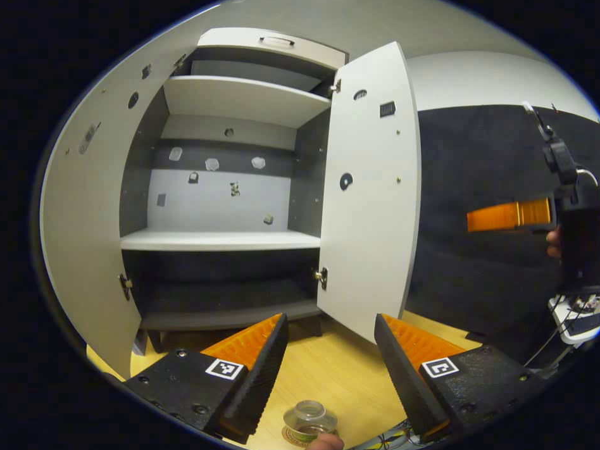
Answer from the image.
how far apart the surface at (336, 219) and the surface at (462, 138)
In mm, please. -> ~1210 millimetres.
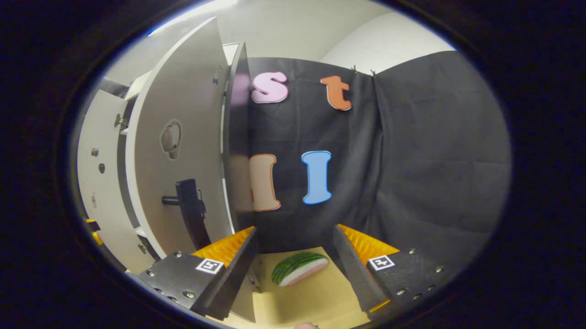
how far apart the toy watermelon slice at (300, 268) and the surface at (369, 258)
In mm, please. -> ~650 millimetres.
